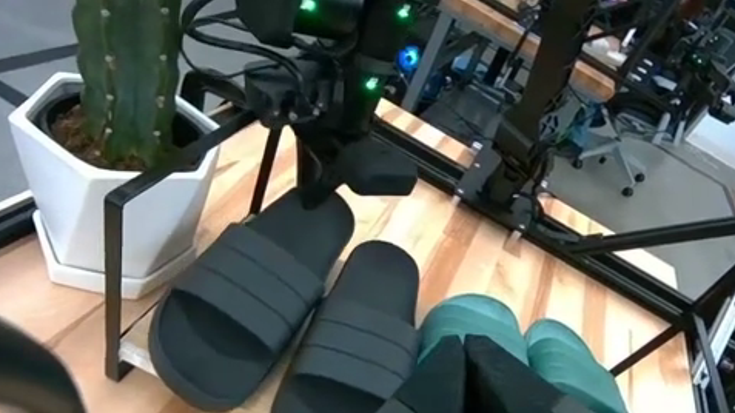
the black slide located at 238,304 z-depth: 0.37 metres
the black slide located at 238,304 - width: 0.10 metres
